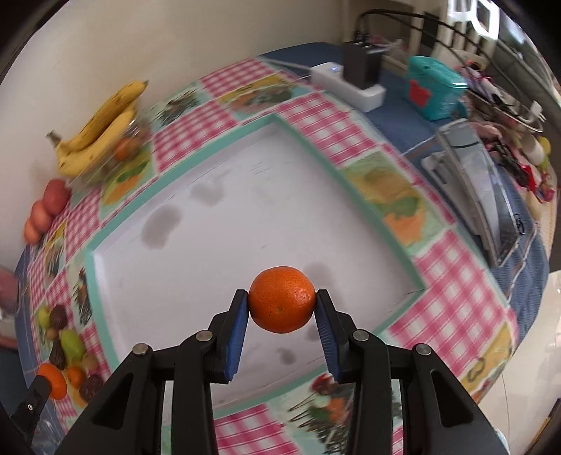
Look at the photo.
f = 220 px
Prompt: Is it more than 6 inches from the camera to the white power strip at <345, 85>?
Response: yes

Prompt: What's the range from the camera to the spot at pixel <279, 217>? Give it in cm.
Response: 20.1 centimetres

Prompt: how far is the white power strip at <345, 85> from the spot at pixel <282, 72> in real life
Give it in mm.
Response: 142 millimetres

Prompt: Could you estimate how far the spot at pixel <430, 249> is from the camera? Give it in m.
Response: 0.174 metres

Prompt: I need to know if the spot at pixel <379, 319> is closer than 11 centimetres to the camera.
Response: no

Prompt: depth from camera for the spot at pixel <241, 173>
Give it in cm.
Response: 22.4 centimetres

